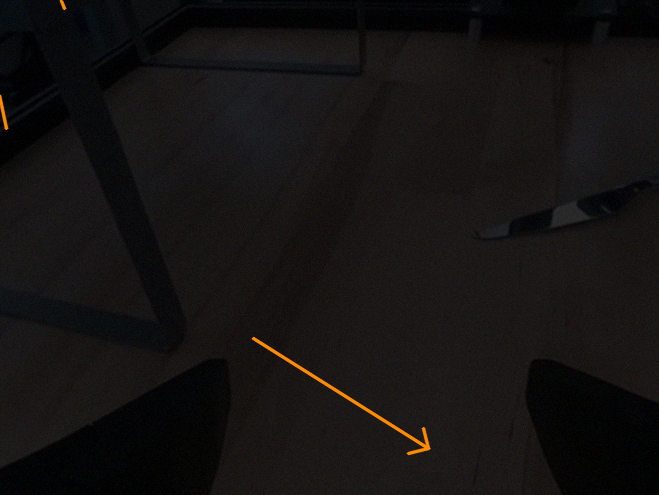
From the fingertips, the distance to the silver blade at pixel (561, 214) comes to 22 centimetres.
